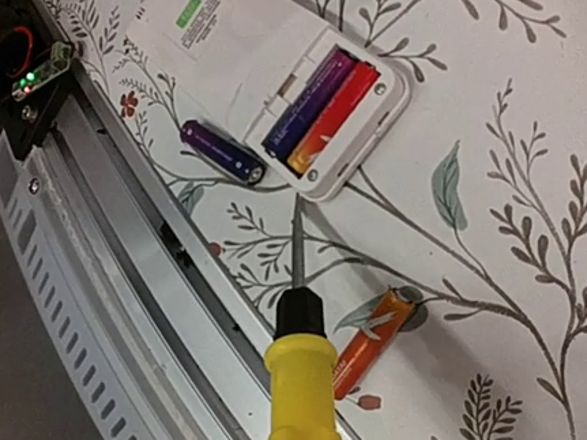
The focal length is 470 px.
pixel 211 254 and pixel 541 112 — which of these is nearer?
pixel 541 112

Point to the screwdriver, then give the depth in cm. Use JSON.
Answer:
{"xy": [303, 418], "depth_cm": 9.3}

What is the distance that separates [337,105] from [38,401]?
0.837ft

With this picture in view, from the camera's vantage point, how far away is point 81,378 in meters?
0.229

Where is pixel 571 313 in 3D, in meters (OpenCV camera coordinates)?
(0.084, 0.028, 0.122)

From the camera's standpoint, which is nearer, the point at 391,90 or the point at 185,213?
the point at 391,90

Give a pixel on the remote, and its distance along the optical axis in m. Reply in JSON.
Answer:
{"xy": [252, 42], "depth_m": 0.172}

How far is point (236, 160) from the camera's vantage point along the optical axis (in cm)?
17.6

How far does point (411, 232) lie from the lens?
0.150 m

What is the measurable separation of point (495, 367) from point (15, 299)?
11.17 inches

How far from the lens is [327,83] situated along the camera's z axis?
153mm

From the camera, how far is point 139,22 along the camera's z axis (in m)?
0.207

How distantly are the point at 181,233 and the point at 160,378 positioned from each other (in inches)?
2.65

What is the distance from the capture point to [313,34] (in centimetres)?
16.0

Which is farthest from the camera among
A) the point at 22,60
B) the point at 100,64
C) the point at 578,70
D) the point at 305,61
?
the point at 22,60

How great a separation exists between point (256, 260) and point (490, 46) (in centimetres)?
11.6

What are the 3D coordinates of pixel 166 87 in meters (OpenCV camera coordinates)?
(-0.060, -0.063, 0.211)

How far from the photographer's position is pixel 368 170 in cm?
15.9

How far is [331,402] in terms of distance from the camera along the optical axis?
10.2 centimetres
